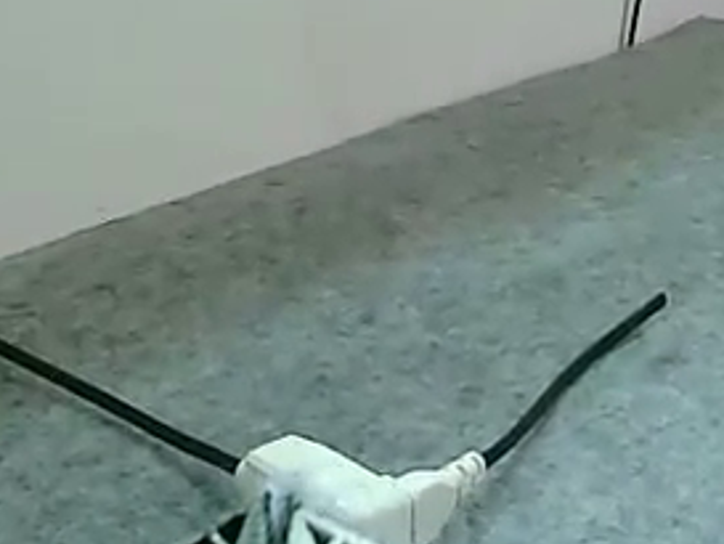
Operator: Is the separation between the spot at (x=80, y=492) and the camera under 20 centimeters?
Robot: No
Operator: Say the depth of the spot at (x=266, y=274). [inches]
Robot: 18.4 inches
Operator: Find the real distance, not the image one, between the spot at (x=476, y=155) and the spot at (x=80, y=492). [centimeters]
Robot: 29.3 centimeters
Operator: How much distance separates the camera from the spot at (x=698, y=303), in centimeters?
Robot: 43.4 centimeters
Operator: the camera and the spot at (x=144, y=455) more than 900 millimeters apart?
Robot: No
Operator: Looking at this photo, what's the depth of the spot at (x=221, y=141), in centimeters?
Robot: 53.5 centimeters
